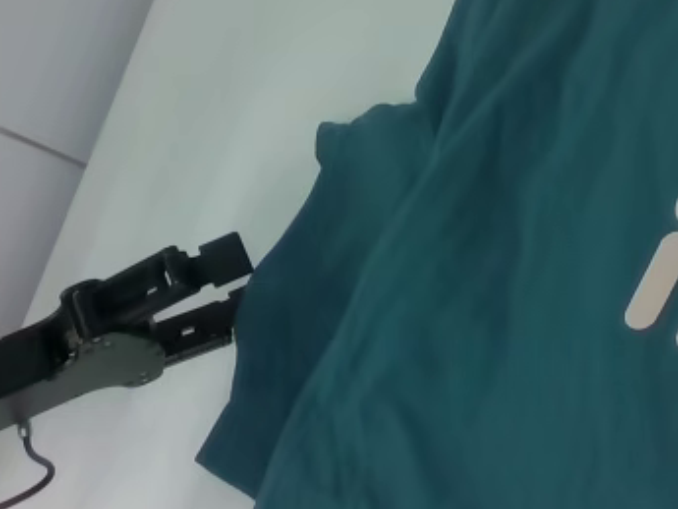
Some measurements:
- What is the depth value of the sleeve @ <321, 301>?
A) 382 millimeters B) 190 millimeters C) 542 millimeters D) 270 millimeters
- C
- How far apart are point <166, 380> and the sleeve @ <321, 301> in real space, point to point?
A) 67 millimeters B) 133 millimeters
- B
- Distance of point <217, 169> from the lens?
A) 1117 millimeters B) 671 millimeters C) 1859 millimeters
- B
